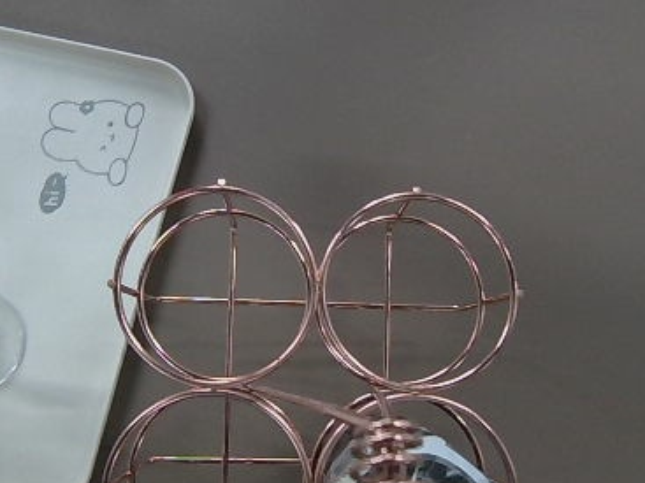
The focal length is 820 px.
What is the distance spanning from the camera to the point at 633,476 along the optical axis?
0.500m

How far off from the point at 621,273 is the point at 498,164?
10.5 cm

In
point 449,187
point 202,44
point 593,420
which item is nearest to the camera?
point 593,420

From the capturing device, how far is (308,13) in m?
0.575

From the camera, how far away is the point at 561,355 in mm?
517

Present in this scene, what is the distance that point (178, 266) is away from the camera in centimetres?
55.6

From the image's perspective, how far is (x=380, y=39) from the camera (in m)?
0.566

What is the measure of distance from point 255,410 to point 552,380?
19.2cm

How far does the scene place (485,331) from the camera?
1.723ft

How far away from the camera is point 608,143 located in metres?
0.535

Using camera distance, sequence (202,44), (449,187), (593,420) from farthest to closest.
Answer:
(202,44) → (449,187) → (593,420)

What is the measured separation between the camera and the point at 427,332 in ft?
1.736

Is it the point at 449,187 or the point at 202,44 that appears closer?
the point at 449,187

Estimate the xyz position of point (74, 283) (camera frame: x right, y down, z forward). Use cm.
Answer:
(-17.0, 2.9, 56.3)

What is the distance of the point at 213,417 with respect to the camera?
53.9 centimetres

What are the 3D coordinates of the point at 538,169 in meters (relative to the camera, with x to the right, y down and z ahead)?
(0.142, -0.047, 0.538)

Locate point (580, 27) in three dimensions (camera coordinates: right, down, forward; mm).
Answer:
(173, -144, 550)

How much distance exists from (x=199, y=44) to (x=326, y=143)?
117 mm

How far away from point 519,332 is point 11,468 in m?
0.349

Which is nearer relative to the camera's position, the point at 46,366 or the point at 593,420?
the point at 593,420

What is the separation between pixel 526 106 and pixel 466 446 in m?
0.227

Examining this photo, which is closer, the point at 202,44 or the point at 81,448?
the point at 81,448

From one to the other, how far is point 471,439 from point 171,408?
7.78 inches
